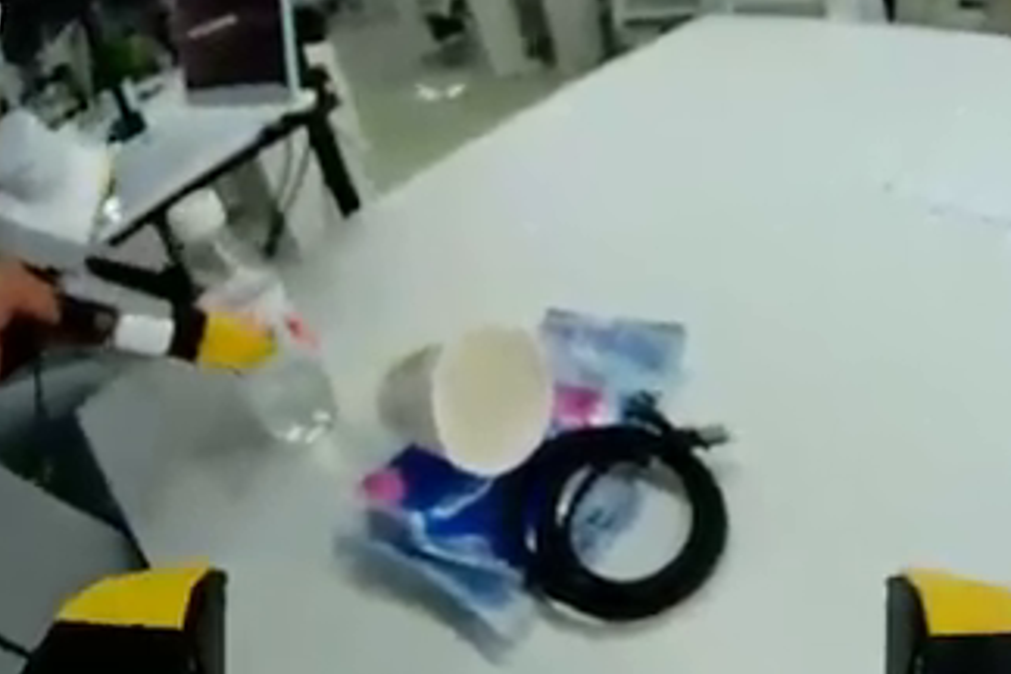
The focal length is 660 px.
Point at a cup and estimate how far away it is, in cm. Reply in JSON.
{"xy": [469, 394], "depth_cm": 29.8}
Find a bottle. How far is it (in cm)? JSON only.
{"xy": [291, 391], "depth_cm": 39.0}
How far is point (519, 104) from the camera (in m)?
3.341
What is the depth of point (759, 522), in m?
0.291
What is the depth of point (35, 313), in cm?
26.4
